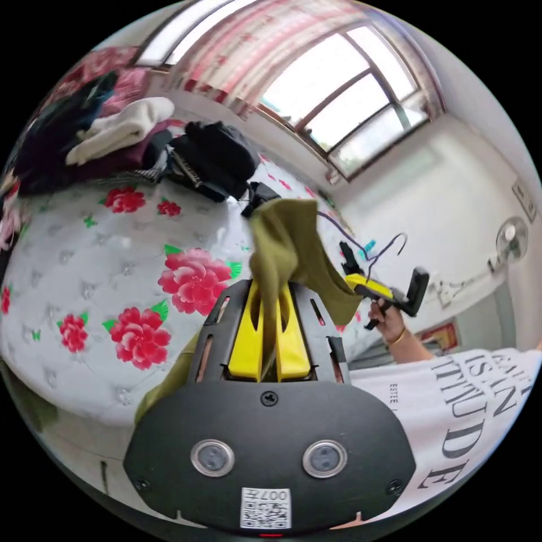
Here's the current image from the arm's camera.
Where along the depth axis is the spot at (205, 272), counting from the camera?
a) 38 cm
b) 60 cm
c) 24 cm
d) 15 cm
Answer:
a
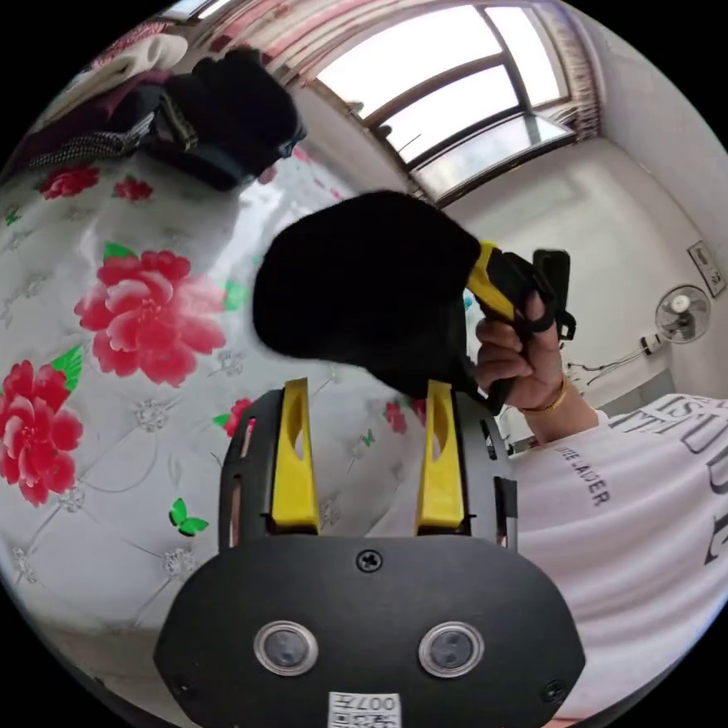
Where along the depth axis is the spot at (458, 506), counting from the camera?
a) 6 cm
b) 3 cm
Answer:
a
